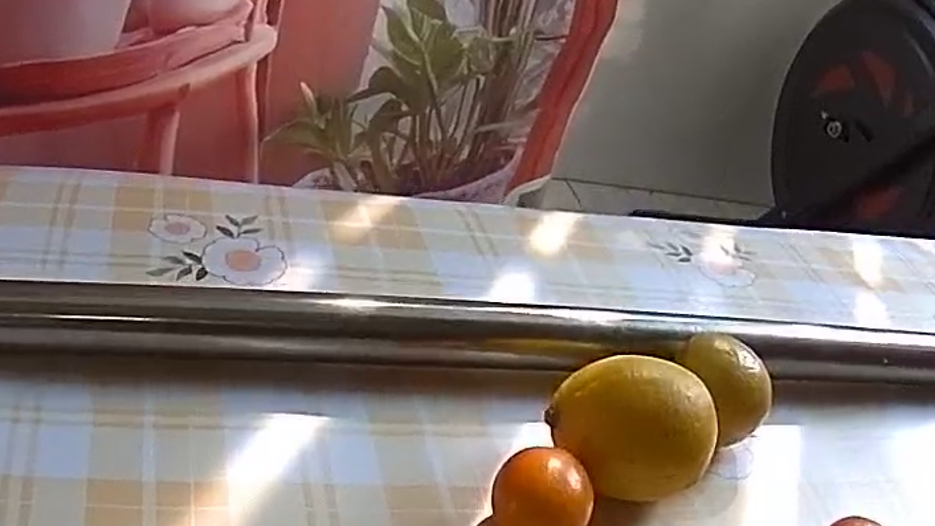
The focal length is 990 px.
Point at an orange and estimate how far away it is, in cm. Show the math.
Location: (542, 497)
Edges: (490, 502), (593, 502)
Apparent size = 593 - 490 = 103 px
Physical size ≈ 3.6 cm
Distance = focal length · physical size / apparent size = 990 · 3.6 / 103 = 34.6 cm
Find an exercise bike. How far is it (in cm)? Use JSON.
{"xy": [910, 114], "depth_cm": 121.9}
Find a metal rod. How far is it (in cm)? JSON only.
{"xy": [49, 318], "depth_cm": 36.1}
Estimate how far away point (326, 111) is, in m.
0.890
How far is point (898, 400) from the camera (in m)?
0.473
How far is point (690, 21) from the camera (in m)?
1.507
